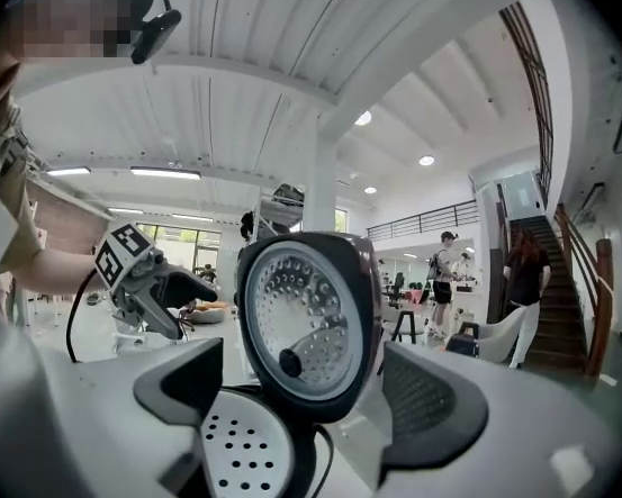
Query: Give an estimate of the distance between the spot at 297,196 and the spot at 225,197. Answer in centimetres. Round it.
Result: 298 cm
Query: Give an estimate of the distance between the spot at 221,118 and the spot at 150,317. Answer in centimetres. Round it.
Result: 232 cm
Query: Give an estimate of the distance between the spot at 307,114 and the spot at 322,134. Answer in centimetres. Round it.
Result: 32 cm
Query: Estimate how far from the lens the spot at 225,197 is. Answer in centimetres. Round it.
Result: 381 cm
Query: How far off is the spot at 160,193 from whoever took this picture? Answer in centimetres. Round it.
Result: 332 cm
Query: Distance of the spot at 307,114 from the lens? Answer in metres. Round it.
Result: 1.61 m
